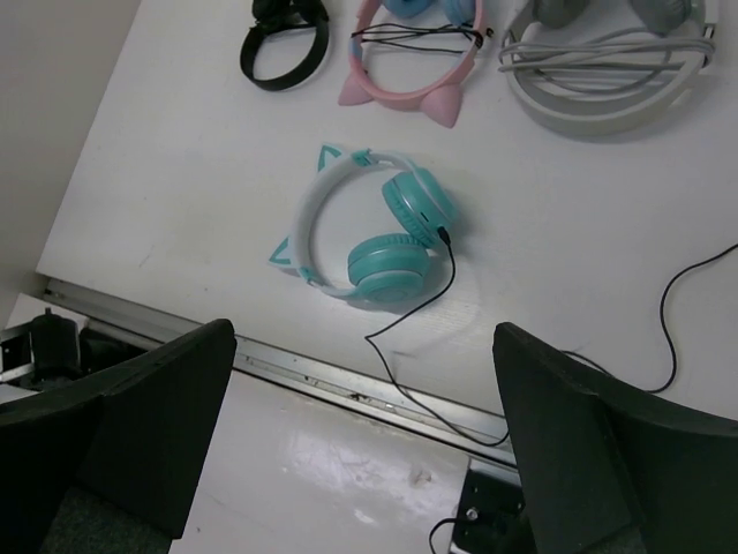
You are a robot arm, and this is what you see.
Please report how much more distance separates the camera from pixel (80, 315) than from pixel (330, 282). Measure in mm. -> 159
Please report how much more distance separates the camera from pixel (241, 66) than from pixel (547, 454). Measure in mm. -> 578
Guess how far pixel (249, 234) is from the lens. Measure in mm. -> 618
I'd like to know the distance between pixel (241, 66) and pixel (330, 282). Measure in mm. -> 380
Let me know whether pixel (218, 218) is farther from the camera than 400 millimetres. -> Yes
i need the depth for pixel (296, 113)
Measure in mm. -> 639
